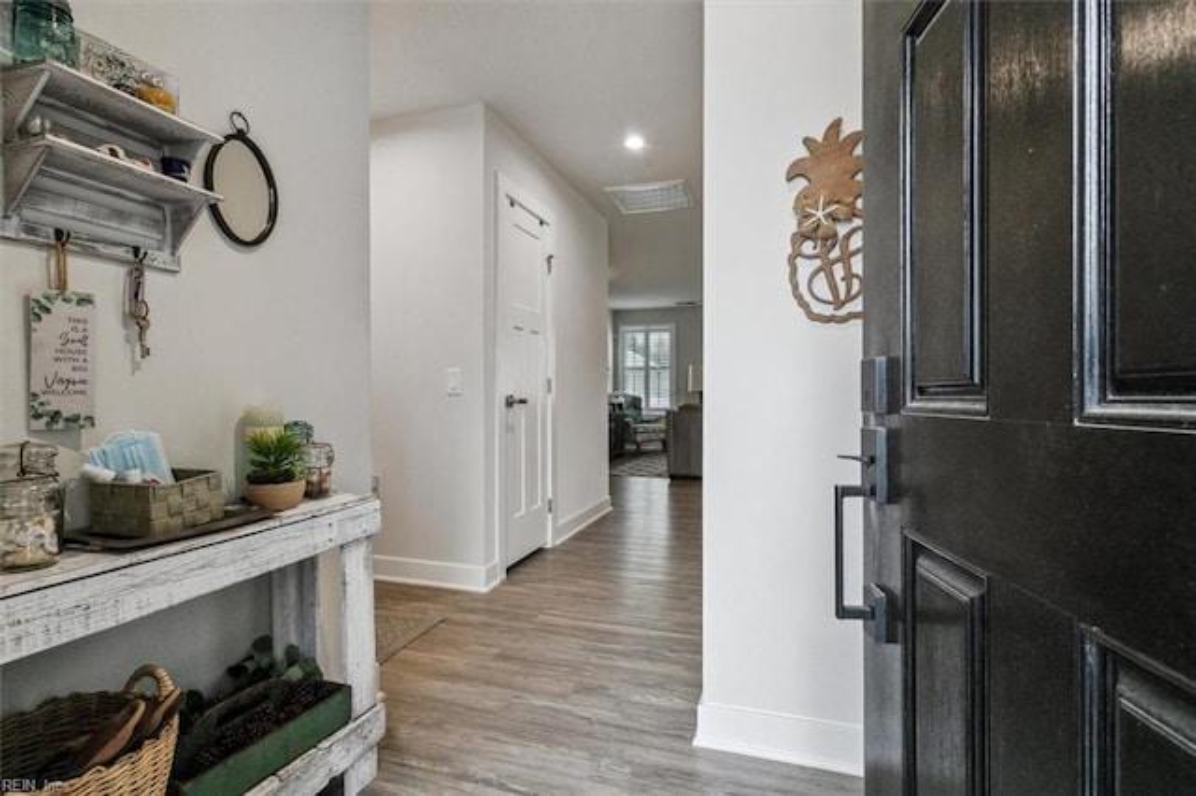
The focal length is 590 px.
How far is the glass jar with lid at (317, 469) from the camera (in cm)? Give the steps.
Endpoints: (318, 441), (318, 499)
Real span ≈ 15.2 cm
Apparent span = 499 - 441 = 58 px
Depth = focal length × real span / apparent span = 590 × 15.2 / 58 = 154.6 cm
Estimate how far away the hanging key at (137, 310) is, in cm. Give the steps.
Endpoints: (135, 246), (141, 360)
Real span ≈ 24.1 cm
Apparent span = √((141 - 135)² + (360 - 246)²) = 114 px
Depth = focal length × real span / apparent span = 590 × 24.1 / 114 = 124.7 cm
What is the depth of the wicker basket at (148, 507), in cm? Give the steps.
Endpoints: (87, 515), (225, 494)
Real span ≈ 26.3 cm
Apparent span = √((225 - 87)² + (515 - 494)²) = 140 px
Depth = focal length × real span / apparent span = 590 × 26.3 / 140 = 110.8 cm
